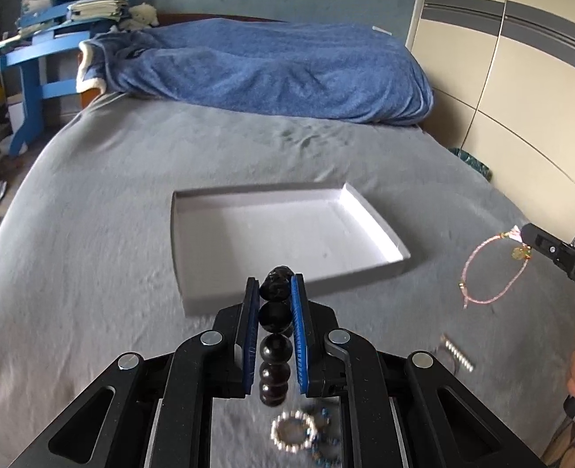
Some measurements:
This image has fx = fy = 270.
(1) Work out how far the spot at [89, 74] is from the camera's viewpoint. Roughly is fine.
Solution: The camera is 60 centimeters from the spot at [89, 74].
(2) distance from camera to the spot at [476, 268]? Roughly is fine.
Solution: It's about 41 centimeters away.
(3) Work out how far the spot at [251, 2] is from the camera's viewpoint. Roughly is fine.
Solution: 118 centimeters.
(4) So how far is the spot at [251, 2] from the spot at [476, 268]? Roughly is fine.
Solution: It comes to 172 centimeters.
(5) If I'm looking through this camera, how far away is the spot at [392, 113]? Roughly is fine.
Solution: It's about 92 centimeters away.
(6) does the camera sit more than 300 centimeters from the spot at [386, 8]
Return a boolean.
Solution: false
